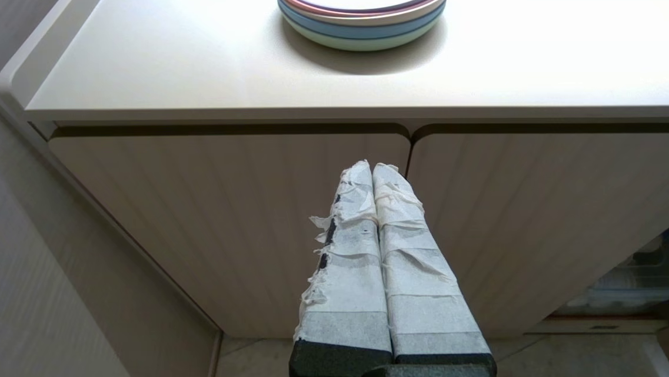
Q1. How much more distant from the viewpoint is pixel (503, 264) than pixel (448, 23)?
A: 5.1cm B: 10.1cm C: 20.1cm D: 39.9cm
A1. C: 20.1cm

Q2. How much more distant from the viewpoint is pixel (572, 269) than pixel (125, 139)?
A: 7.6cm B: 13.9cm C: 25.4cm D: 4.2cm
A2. C: 25.4cm

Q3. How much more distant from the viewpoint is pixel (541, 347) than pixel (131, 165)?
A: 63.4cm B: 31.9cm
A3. A: 63.4cm

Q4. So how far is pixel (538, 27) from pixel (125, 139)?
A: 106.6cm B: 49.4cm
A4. B: 49.4cm

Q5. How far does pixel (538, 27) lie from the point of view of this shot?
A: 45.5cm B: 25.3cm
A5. A: 45.5cm

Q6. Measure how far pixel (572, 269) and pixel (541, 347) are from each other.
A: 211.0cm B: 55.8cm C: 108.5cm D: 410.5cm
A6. B: 55.8cm

